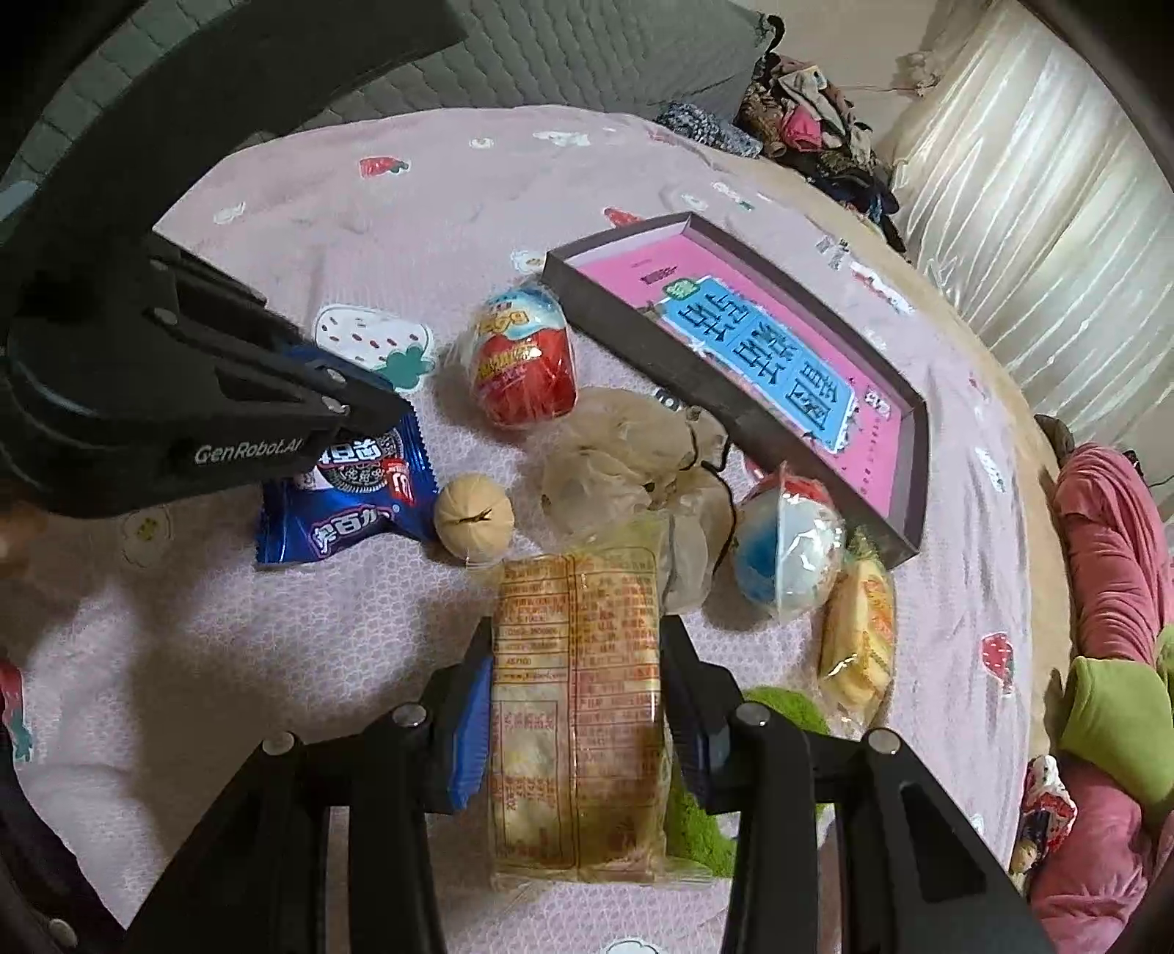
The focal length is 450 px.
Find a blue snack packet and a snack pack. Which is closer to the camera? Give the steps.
Blue snack packet: pixel (365, 488), depth ≈ 14.8 cm
Snack pack: pixel (515, 352), depth ≈ 17.3 cm
Depths: 14.8 < 17.3
Closer: blue snack packet
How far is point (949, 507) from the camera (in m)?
0.316
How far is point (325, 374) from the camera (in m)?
0.112
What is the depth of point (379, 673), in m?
0.131
